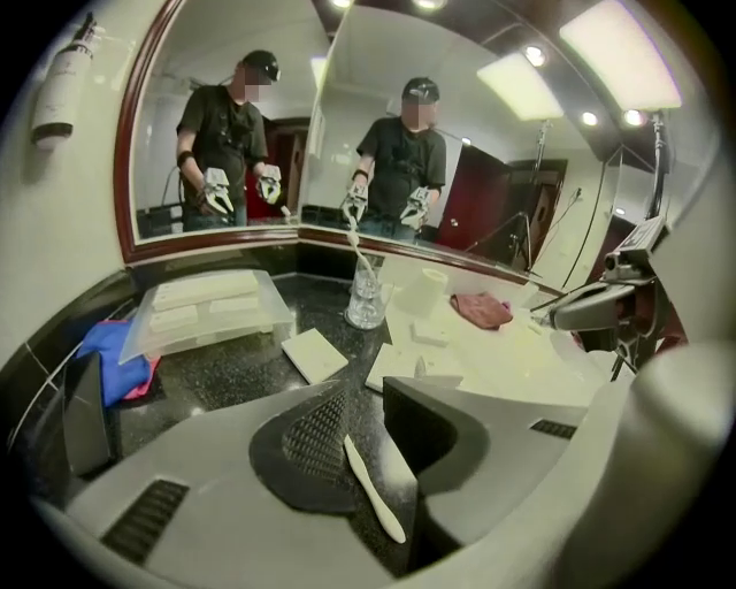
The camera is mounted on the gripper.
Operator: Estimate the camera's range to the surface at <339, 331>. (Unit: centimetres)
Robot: Looking through the camera, the surface at <339, 331> is about 30.9 centimetres away.
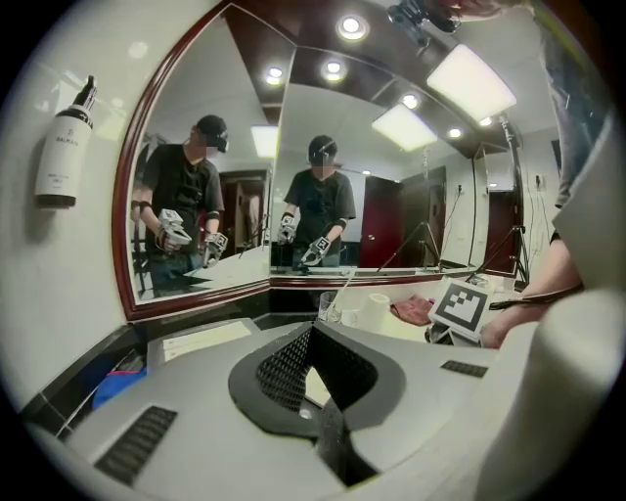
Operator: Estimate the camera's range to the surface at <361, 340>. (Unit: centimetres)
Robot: Looking through the camera, the surface at <361, 340> is about 7.7 centimetres away.
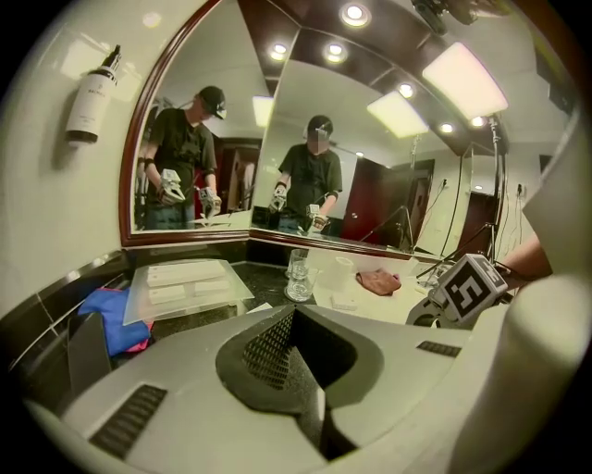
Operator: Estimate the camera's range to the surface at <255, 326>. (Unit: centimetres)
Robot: Looking through the camera, the surface at <255, 326> is about 6.7 centimetres away.
